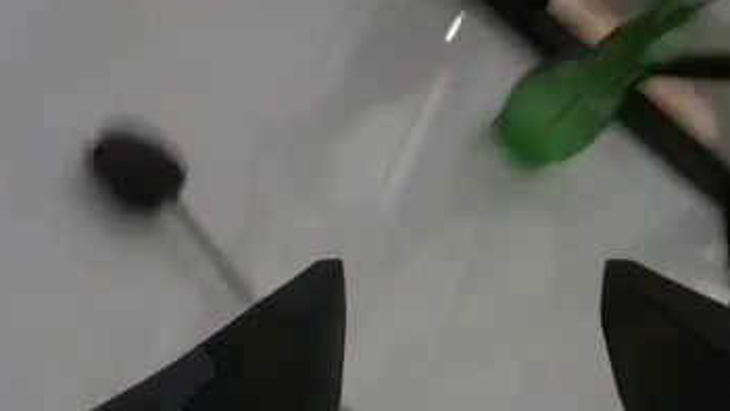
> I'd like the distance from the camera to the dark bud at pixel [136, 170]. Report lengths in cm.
32.5 centimetres, roughly.
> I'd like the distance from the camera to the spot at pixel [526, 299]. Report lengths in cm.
45.0 centimetres, roughly.
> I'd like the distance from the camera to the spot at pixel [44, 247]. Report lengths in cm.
30.4 centimetres, roughly.
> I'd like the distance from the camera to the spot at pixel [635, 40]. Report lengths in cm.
42.0 centimetres, roughly.
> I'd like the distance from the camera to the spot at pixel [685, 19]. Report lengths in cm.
37.3 centimetres, roughly.
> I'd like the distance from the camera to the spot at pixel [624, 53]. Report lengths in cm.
42.9 centimetres, roughly.
